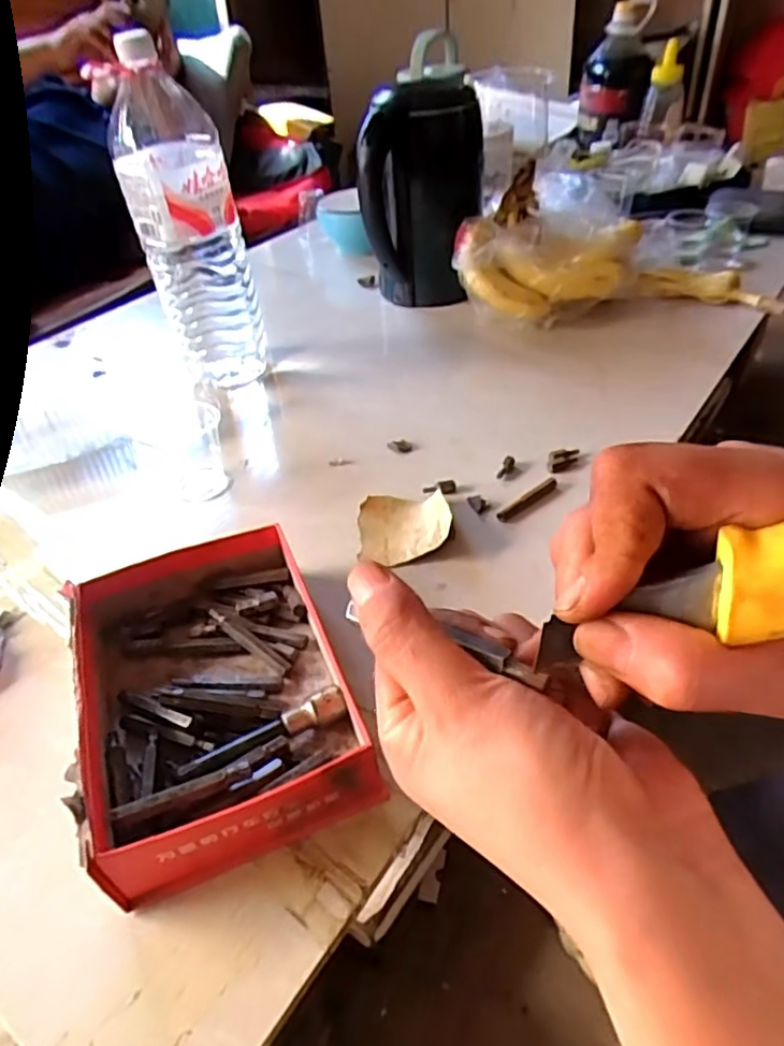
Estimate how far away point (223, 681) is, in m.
0.392
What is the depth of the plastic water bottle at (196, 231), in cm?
69.9
